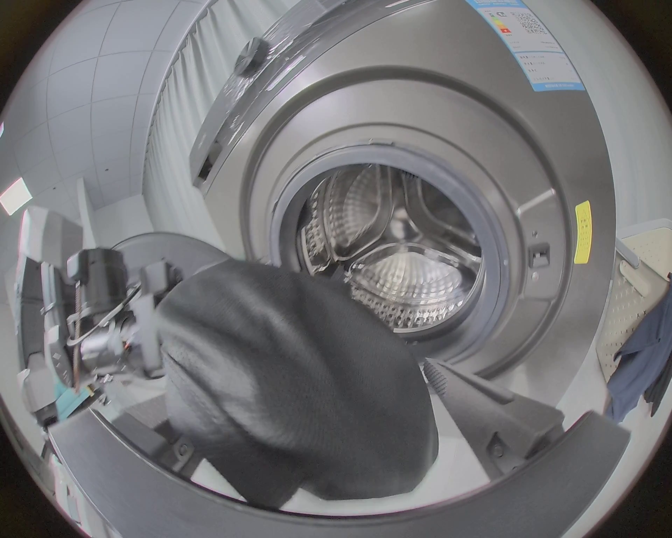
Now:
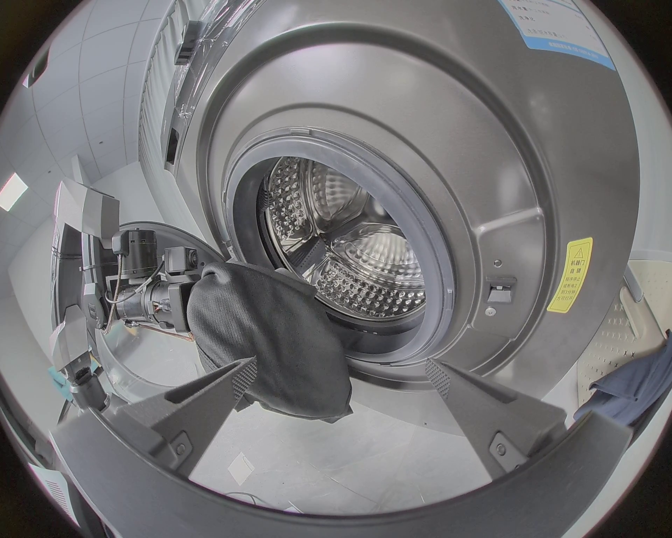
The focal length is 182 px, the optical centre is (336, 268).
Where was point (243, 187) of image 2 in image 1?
[296, 199]
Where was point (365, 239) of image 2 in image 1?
[383, 262]
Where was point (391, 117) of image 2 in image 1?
[454, 135]
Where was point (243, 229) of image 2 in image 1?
[284, 244]
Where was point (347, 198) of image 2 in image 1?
[366, 224]
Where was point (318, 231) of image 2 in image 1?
[336, 258]
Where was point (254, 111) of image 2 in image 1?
[326, 125]
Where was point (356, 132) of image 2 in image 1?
[427, 145]
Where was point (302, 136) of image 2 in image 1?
[381, 146]
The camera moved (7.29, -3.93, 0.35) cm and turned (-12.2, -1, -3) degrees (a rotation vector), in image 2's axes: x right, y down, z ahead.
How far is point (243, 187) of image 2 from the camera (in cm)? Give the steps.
Match in image 1: (296, 199)
Lens distortion: too large to triangulate
Depth ≈ 20.1 cm
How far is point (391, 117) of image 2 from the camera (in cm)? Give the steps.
Match in image 1: (454, 135)
Lens distortion: too large to triangulate
Depth ≈ 8.2 cm
